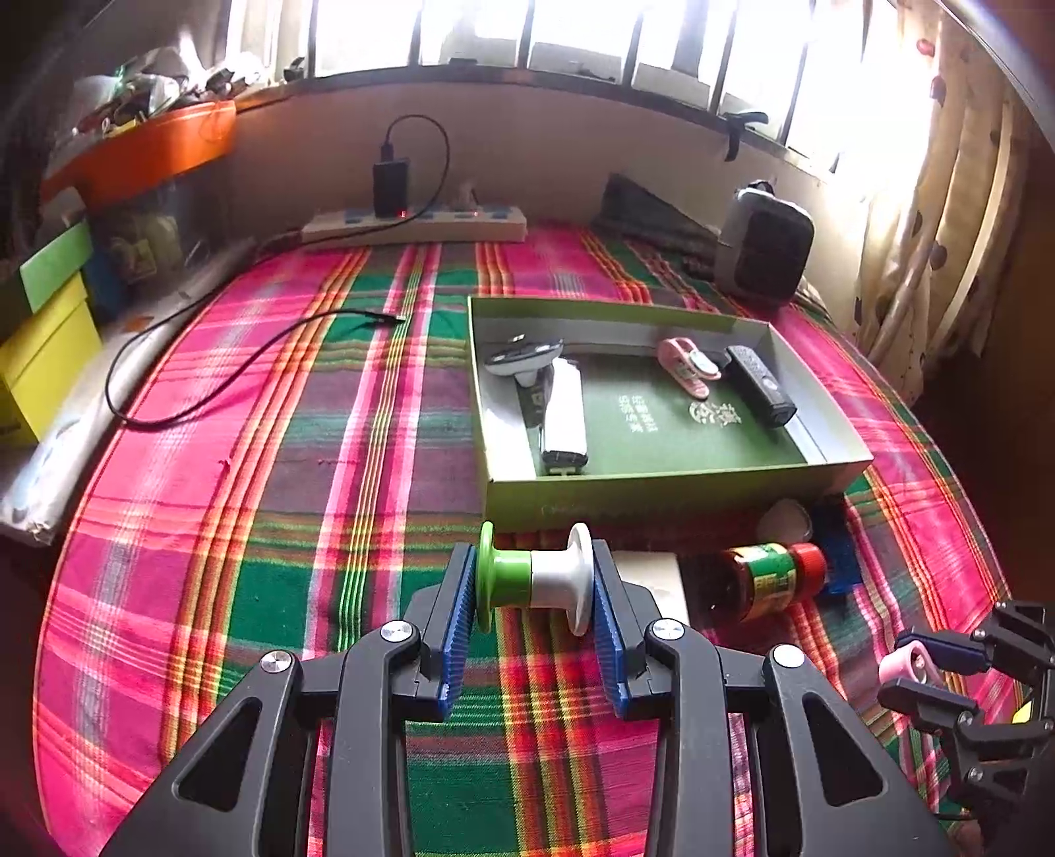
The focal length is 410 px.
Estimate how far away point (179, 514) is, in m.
0.149
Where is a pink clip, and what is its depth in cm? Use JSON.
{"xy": [686, 363], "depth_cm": 24.8}
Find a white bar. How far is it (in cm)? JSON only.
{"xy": [564, 416], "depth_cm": 20.8}
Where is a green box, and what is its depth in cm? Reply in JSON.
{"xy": [660, 492], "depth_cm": 16.2}
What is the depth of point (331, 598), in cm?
14.1
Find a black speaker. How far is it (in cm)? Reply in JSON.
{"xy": [765, 248], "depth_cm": 35.2}
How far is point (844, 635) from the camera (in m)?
0.146
